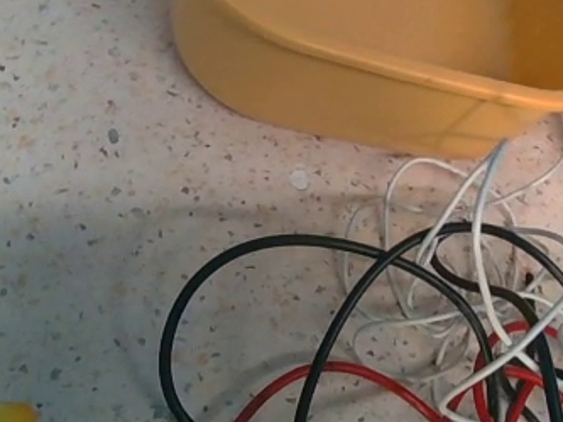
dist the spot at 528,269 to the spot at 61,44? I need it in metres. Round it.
0.19 m.
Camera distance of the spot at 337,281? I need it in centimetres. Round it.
22 cm.
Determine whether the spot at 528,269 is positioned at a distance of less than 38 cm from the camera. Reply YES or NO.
YES.
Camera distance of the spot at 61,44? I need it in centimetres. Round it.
23 cm.
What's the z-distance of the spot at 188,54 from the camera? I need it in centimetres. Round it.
22 cm.
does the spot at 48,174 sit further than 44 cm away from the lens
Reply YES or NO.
NO.
